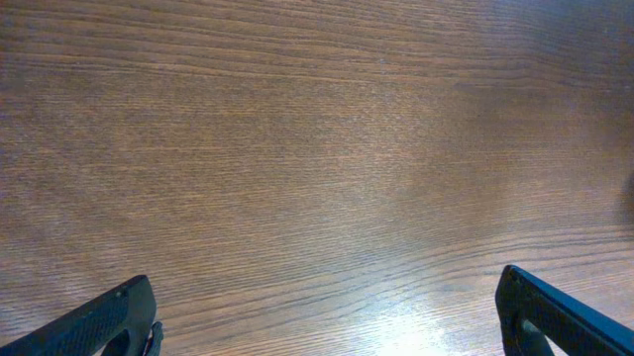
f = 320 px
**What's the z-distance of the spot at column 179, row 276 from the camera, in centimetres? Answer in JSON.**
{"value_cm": 20.1}

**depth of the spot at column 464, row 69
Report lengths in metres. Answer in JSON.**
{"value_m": 0.259}

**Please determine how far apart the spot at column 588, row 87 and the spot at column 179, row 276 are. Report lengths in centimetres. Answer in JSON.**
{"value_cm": 38.7}

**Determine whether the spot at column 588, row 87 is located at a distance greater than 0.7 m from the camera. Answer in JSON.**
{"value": false}

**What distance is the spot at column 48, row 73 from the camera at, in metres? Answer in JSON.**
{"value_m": 0.176}

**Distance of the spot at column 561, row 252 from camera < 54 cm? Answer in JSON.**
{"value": true}

